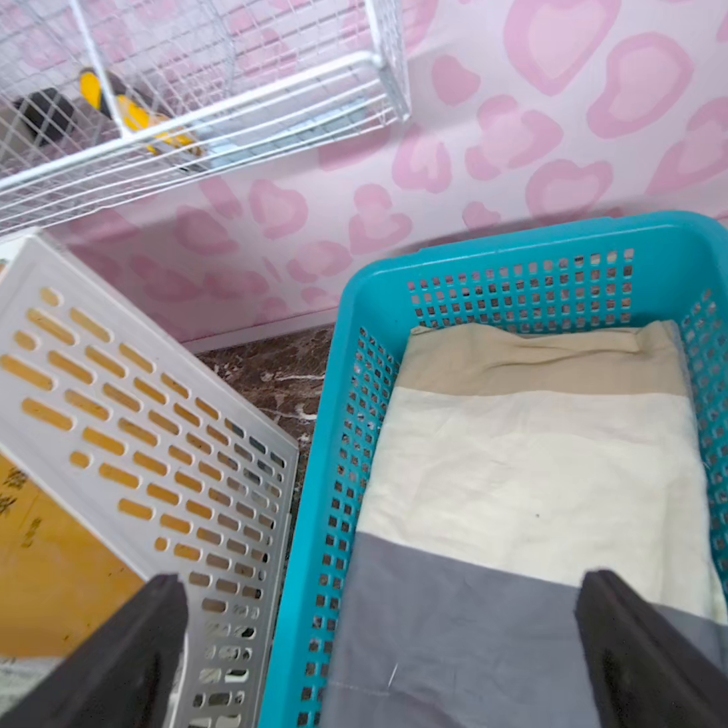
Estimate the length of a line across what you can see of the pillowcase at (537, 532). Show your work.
True size: about 20.0 cm
Endpoints: (355, 535), (709, 530)
Size in the image = sqrt((709 - 355)^2 + (535 - 530)^2) = 354 px
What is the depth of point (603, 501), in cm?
26.6
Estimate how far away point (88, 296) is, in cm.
23.9
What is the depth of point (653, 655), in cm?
7.2
